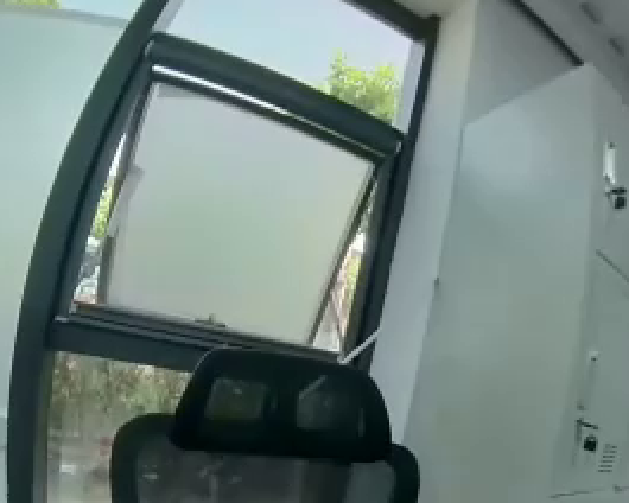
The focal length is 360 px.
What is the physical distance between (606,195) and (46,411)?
1.40 meters

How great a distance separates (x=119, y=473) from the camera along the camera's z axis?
435 mm

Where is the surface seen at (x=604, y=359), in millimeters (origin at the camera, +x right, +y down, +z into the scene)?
(532, 166, 514)

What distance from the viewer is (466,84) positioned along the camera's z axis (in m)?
1.10

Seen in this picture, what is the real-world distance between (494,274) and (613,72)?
5.387 ft

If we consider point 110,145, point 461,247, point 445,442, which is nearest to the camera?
point 445,442

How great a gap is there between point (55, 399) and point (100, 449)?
192mm

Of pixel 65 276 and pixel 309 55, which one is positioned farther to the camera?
pixel 309 55

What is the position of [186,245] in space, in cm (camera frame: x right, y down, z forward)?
(-42.5, -3.1, 120.8)

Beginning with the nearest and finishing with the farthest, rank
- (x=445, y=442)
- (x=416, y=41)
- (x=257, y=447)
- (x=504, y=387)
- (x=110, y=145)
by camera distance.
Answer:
(x=257, y=447) → (x=504, y=387) → (x=445, y=442) → (x=110, y=145) → (x=416, y=41)

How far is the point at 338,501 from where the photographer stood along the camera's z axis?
1.638 feet

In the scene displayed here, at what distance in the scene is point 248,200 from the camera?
125.8 cm

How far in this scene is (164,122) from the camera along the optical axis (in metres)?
1.17

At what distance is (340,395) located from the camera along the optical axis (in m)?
0.57

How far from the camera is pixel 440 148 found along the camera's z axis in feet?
3.68

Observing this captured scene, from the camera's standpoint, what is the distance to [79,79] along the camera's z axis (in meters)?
1.02

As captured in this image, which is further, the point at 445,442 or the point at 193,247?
the point at 193,247

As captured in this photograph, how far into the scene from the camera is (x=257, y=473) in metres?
0.50

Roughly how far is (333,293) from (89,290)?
2.766 ft

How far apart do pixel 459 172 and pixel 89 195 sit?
0.99 m

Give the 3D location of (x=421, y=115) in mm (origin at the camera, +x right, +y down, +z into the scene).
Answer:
(378, -519, 1326)

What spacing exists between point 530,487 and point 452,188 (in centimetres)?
78.6

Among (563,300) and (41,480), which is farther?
(41,480)
